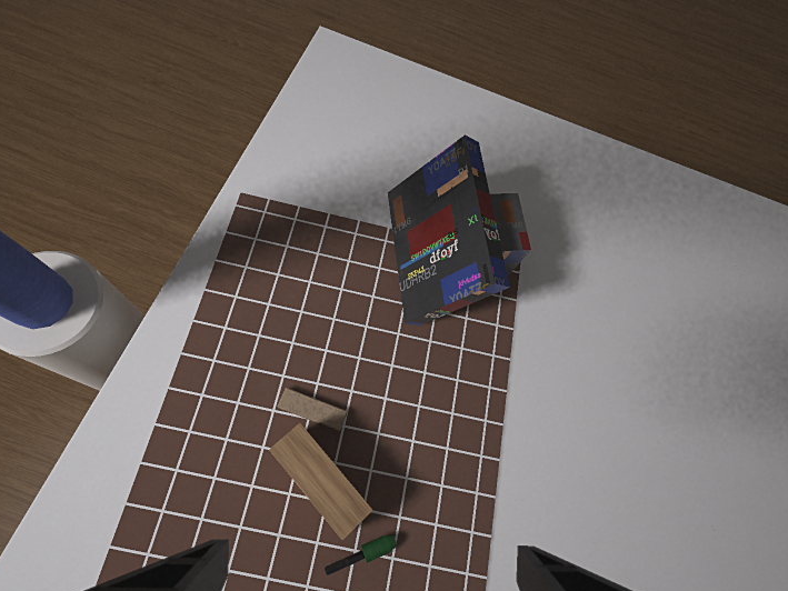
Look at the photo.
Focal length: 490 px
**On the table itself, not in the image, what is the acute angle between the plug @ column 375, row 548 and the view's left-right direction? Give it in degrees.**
21

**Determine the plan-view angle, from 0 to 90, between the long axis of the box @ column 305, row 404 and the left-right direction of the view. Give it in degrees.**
20

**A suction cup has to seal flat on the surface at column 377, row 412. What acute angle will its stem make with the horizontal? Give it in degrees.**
90

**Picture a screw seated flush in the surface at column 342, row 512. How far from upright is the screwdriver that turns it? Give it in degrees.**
0

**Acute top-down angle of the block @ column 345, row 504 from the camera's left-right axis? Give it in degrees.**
47

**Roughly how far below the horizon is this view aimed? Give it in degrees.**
68

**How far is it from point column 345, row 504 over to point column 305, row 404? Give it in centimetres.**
8.8

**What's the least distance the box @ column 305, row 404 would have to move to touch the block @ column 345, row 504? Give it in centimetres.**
0.8

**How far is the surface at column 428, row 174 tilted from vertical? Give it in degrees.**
33

